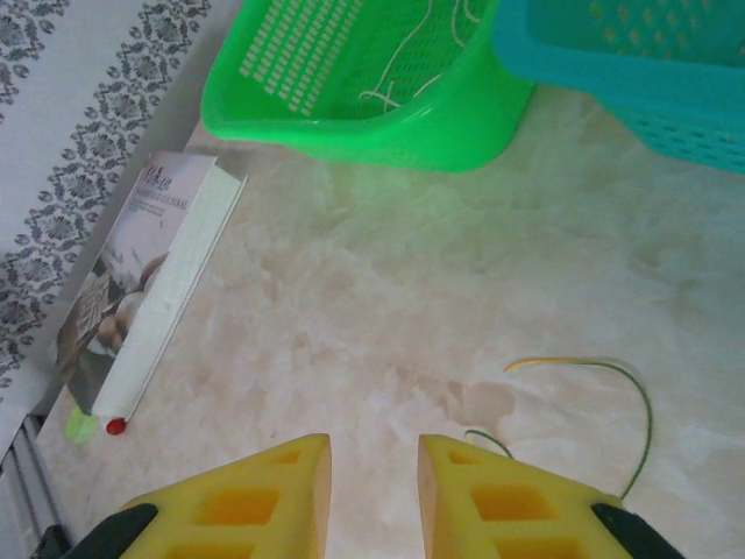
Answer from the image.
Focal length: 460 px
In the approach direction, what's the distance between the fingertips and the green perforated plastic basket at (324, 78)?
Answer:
0.384m
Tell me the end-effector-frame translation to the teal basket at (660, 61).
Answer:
right 0.084m, up 0.074m, forward 0.079m
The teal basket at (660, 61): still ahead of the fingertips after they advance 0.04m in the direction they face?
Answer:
yes
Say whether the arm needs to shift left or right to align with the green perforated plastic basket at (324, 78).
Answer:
left
